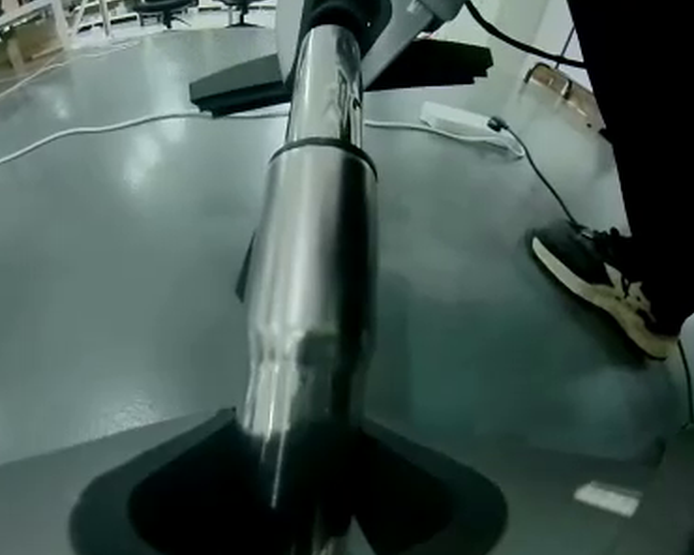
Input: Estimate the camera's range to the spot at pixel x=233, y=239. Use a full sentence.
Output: The spot at pixel x=233, y=239 sits 304 mm from the camera.
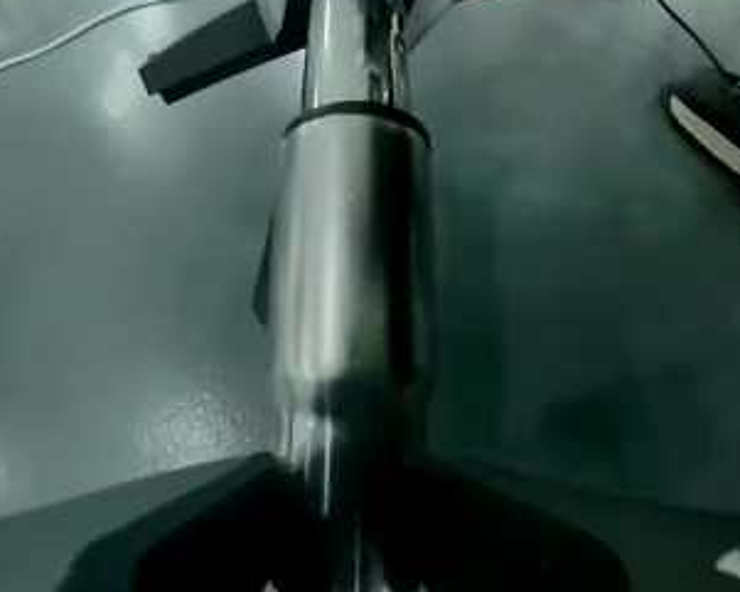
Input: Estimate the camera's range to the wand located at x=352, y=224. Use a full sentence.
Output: The wand located at x=352, y=224 sits 87 mm from the camera.
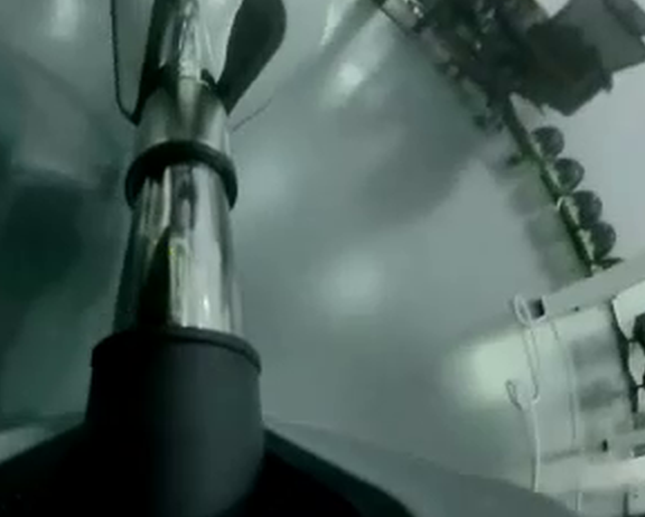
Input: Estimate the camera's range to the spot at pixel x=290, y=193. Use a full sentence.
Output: The spot at pixel x=290, y=193 sits 385 mm from the camera.
